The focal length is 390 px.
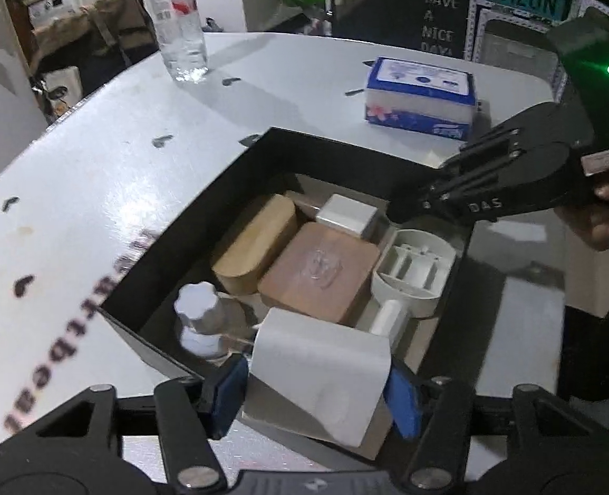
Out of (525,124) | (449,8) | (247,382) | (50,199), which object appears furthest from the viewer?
(449,8)

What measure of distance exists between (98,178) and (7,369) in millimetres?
239

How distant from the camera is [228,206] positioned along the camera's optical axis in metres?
0.29

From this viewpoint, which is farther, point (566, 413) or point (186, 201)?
point (186, 201)

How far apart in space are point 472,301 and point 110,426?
25.7 cm

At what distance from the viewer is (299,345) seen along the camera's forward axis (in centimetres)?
12.7

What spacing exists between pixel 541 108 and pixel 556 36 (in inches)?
3.33

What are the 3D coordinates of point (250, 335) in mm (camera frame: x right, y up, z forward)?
(-36, -59, 258)

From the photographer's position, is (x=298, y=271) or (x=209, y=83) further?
(x=209, y=83)

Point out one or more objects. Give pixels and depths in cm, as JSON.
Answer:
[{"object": "white charger", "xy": [318, 375], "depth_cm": 12.5}, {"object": "black box", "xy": [189, 230], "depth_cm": 26.2}]

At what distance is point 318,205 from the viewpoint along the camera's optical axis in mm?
316

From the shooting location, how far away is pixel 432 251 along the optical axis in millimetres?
276

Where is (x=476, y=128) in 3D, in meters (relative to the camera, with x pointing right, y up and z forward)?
(0.199, 0.141, 0.415)

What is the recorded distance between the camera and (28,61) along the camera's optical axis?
2.856 feet

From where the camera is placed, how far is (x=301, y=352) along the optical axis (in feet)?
0.41

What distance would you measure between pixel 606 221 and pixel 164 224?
0.35m

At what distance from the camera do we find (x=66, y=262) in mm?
326

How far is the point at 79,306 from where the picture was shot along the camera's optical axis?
11.48 inches
